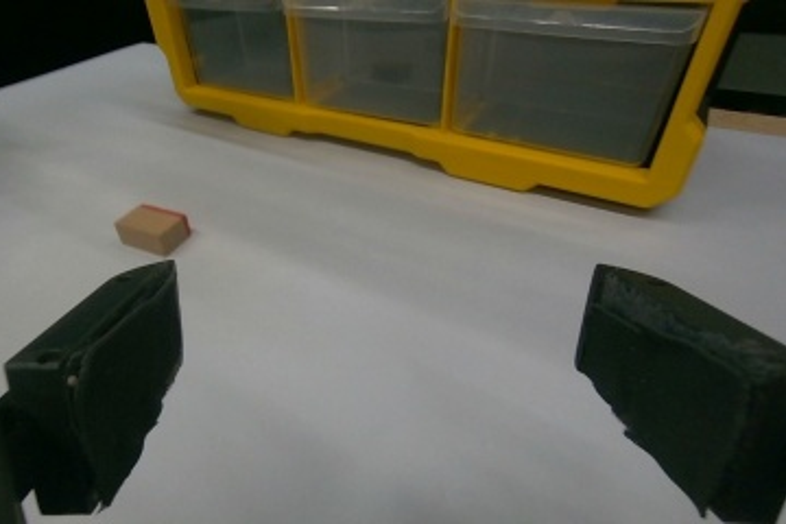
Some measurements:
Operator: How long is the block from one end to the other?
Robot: 4.2 cm
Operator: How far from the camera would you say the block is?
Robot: 26.7 cm
